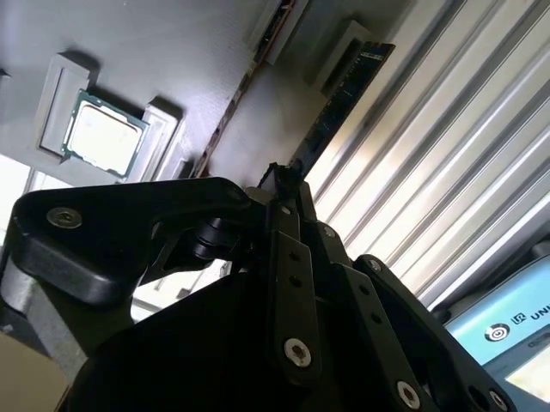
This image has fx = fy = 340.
The ram near [339, 106] has a depth from the camera of 14 cm.
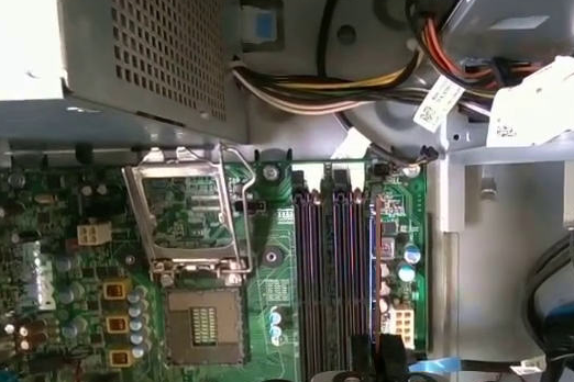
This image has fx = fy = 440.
The processor socket near [203, 324] has a depth from the camera of 23 cm.
